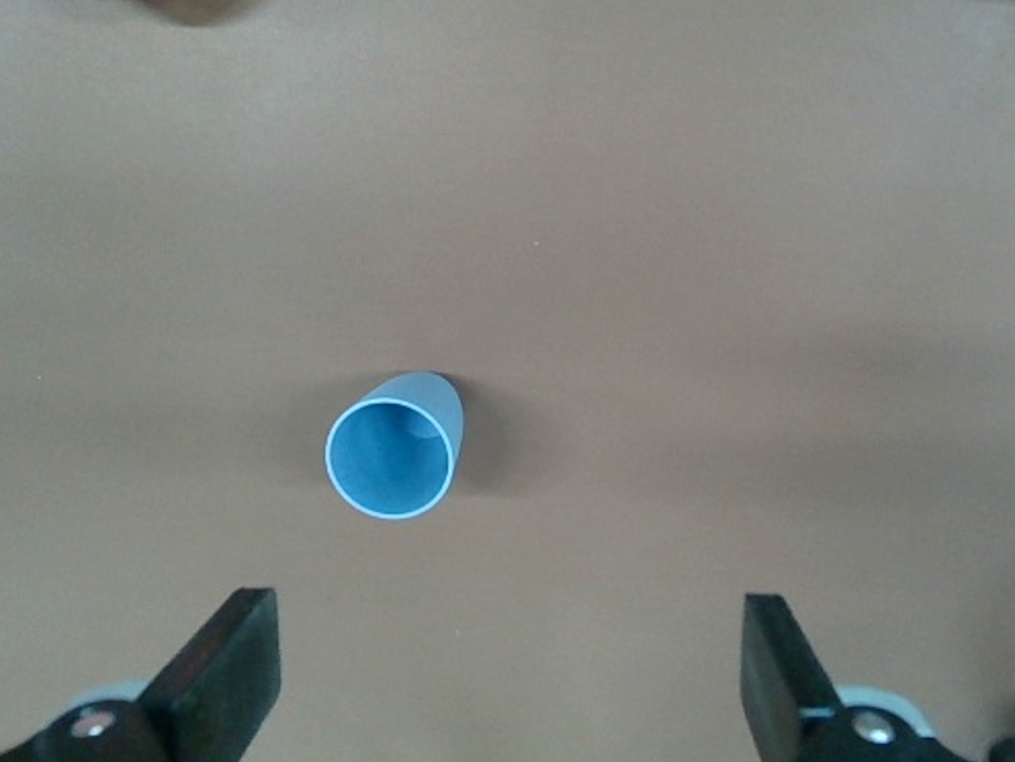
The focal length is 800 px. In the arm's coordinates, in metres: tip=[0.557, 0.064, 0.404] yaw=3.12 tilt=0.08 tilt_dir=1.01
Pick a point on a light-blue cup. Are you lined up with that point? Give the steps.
Light-blue cup: pixel (393, 445)
Where the gripper would land: (571, 304)
Offset right in the picture ~ -0.126 m
Offset up in the picture ~ -0.096 m
Picture right, in the arm's axes = (cos(yaw), sin(yaw)) = (cos(3.12), sin(3.12)) = (-1.000, 0.022)
Picture up, in the arm's axes = (-sin(yaw), cos(yaw)) = (-0.022, -1.000)
Move = offset right * picture right + offset up * picture up = -0.126 * (-1.000, 0.022) + (-0.096) * (-0.022, -1.000) = (0.128, 0.093) m
Target = tip + move = (0.557, 0.064) + (0.128, 0.093) = (0.685, 0.157) m
Distance to move = sqrt(0.128**2 + 0.093**2) = 0.158 m
Lined up (within 0.02 m)? 0.158 >= 0.02, so no
